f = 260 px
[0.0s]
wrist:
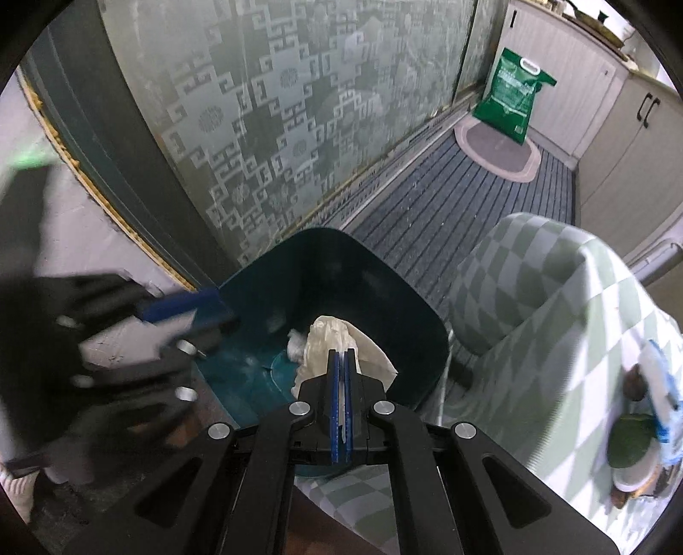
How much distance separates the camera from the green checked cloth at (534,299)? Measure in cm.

14.0 centimeters

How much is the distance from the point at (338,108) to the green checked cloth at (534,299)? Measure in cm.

37.0 centimeters

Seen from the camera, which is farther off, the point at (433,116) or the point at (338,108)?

the point at (433,116)

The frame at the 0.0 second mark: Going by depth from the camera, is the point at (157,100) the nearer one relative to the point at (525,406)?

no

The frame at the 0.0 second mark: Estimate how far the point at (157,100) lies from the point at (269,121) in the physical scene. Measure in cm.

14.8 centimeters

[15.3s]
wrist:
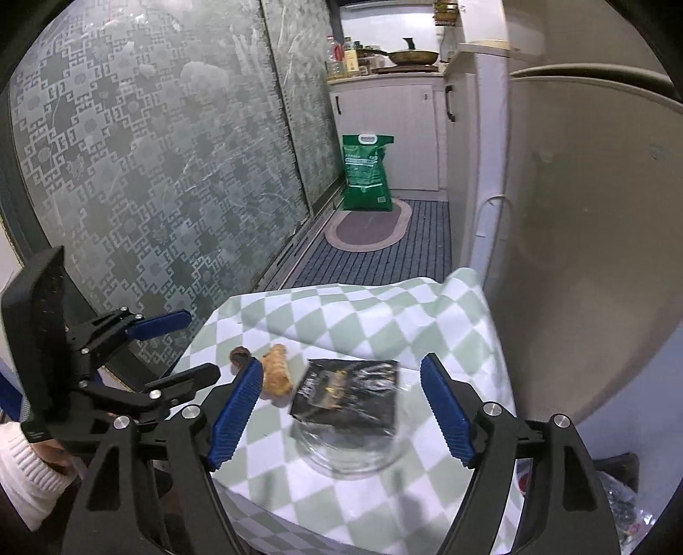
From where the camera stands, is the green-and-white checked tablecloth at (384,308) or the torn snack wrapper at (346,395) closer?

the torn snack wrapper

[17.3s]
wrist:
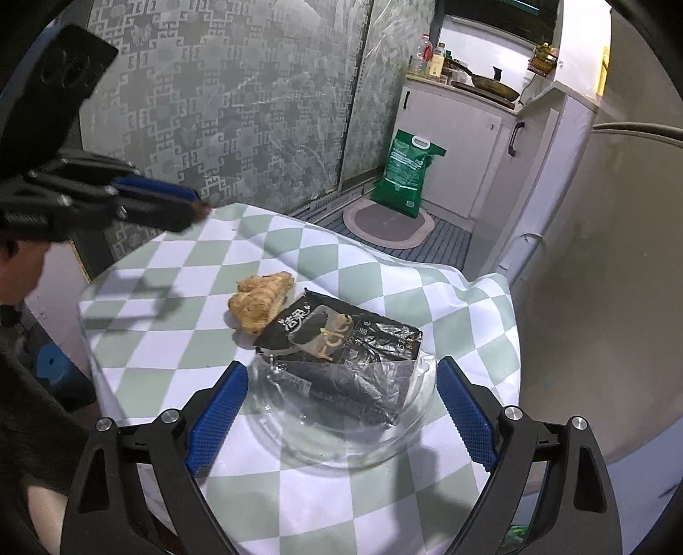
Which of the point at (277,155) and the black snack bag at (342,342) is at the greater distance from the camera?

the point at (277,155)

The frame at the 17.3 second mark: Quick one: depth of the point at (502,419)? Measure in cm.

6.4 centimeters

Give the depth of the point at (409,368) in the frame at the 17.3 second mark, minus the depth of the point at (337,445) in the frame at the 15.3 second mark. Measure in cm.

-4.6 centimeters

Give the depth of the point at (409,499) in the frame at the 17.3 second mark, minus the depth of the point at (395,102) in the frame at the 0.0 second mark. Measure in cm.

-36.8 centimeters

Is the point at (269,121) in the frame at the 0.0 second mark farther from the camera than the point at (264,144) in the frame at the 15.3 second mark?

no

